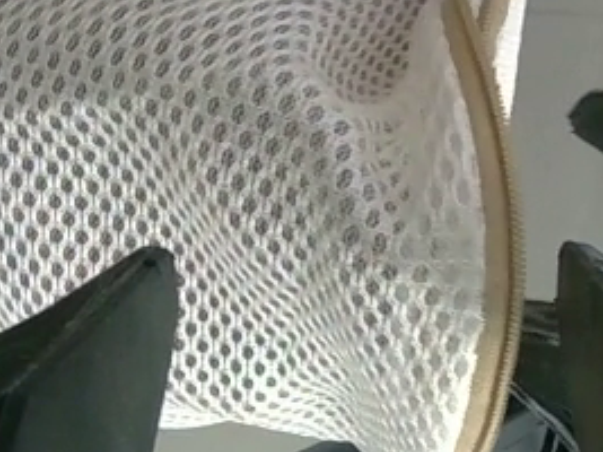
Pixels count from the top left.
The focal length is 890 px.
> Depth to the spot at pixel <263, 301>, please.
~6.8 inches
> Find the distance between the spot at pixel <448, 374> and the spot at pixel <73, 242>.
~3.2 inches
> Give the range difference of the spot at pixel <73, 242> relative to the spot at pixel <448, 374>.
~1.2 inches
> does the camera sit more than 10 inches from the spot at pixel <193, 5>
no
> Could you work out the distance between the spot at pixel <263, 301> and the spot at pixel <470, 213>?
~1.8 inches
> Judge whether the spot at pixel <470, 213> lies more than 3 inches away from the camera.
yes
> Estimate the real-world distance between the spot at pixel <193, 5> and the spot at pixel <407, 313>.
~2.9 inches
